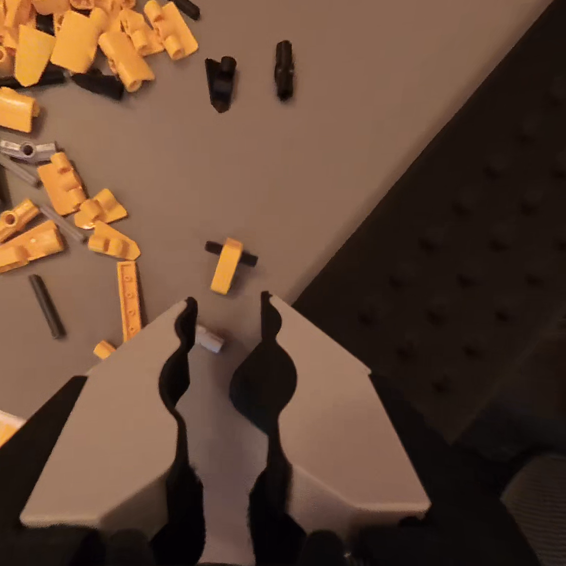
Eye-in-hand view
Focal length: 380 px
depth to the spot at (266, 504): 17 centimeters
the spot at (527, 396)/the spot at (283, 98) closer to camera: The spot at (283, 98)
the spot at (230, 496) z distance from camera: 17 centimeters
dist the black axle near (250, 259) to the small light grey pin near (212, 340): 4 centimeters
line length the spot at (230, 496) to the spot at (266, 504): 2 centimeters
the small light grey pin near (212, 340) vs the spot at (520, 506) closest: The small light grey pin near (212, 340)
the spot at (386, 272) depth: 18 centimeters
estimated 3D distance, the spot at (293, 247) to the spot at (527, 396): 22 centimeters
